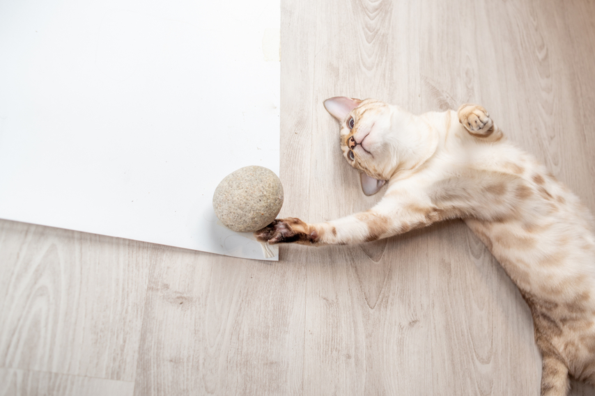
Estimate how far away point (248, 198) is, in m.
0.60
